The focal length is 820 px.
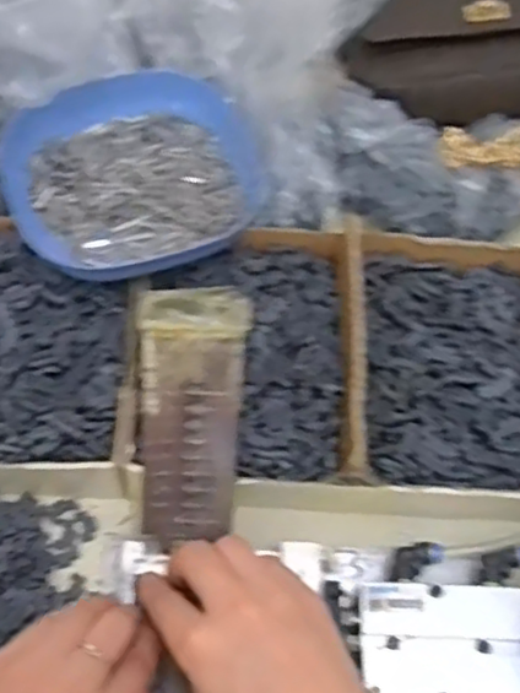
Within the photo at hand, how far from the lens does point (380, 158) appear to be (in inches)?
22.91

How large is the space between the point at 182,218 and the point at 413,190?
155mm

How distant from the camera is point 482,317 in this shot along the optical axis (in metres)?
0.513

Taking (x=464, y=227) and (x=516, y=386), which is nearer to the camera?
(x=516, y=386)

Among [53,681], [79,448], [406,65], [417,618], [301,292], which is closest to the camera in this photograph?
[53,681]

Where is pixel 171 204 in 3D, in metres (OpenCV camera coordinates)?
(-0.054, -0.083, 0.507)

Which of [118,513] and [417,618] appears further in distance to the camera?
[118,513]

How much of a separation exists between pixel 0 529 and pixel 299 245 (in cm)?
24.4

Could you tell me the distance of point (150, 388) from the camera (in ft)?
1.376

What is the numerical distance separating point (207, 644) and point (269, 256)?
25.7 centimetres

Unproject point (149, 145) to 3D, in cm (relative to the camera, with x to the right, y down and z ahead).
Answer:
(-6.9, -12.1, 52.5)

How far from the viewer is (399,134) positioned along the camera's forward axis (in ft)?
1.834

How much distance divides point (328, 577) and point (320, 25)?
1.104 ft

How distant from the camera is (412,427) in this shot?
0.449 metres

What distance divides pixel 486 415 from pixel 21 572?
0.267 m

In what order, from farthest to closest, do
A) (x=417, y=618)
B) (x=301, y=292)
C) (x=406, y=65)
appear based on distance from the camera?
(x=406, y=65), (x=301, y=292), (x=417, y=618)

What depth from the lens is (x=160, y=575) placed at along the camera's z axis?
410mm

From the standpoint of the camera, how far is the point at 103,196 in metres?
0.509

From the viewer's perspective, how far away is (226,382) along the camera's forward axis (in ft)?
1.375

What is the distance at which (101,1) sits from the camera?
1.821 ft

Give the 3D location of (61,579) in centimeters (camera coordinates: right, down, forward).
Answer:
(-10.8, 12.6, 42.6)

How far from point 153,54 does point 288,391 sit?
252mm

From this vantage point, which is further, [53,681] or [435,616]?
[435,616]
